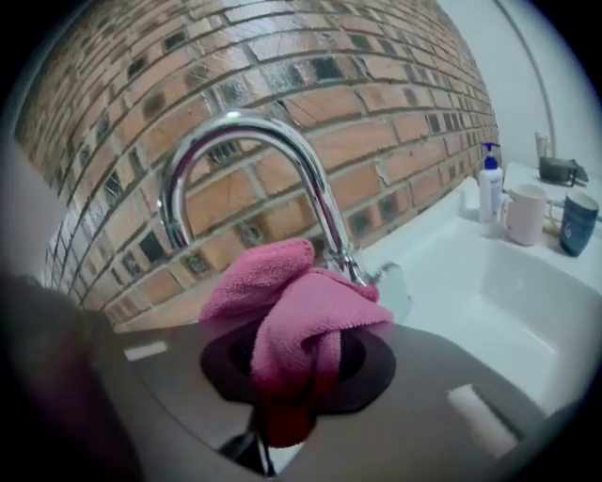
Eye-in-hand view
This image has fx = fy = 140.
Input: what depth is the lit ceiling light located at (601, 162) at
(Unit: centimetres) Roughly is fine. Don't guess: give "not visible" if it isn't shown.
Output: not visible
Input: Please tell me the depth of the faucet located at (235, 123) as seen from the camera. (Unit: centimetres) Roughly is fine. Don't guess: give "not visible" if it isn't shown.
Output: 8
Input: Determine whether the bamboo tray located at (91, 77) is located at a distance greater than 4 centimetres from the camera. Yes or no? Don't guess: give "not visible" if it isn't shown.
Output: not visible
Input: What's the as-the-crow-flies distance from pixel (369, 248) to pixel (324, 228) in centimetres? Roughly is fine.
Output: 14
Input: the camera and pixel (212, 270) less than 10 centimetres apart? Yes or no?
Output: No.
